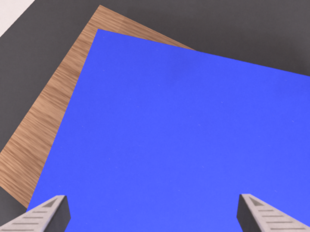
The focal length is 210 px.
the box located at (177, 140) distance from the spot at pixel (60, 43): 20 centimeters
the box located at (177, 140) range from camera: 19 centimeters
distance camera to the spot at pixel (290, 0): 23 centimeters
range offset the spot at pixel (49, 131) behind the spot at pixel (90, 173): 6 centimeters
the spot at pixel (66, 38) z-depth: 27 centimeters
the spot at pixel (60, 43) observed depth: 27 centimeters
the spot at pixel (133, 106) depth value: 20 centimeters
